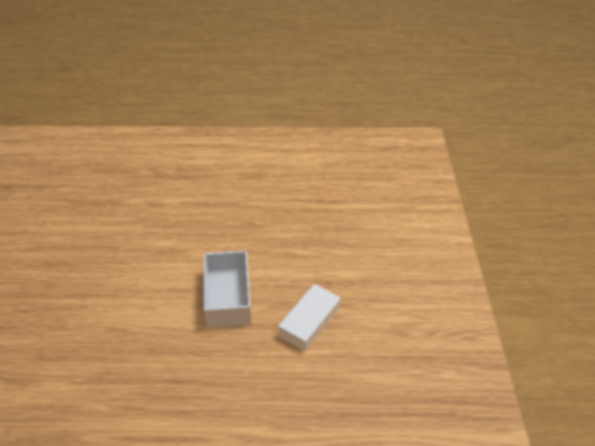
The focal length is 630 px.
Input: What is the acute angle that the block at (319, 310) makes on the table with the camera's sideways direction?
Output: 56 degrees
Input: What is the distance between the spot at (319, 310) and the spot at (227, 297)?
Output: 10.7 centimetres
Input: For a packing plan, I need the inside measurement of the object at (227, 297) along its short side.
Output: 4.4 centimetres
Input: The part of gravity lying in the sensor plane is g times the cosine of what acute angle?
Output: 44 degrees
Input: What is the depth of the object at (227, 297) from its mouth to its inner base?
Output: 2.9 centimetres
